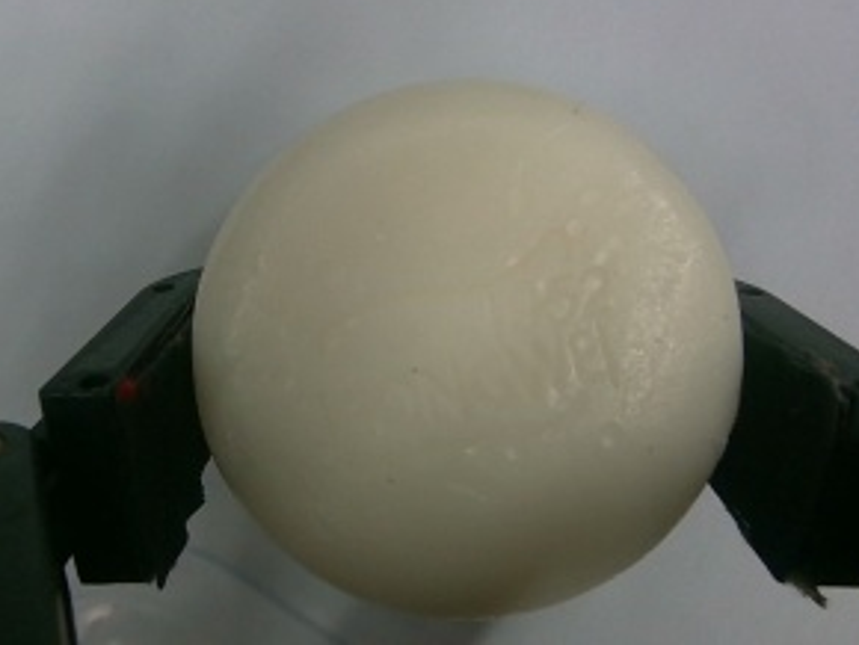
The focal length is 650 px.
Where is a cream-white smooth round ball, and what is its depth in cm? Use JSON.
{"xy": [469, 326], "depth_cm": 6.6}
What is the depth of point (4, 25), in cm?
12.3
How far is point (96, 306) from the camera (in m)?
0.12
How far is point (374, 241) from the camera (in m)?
0.07
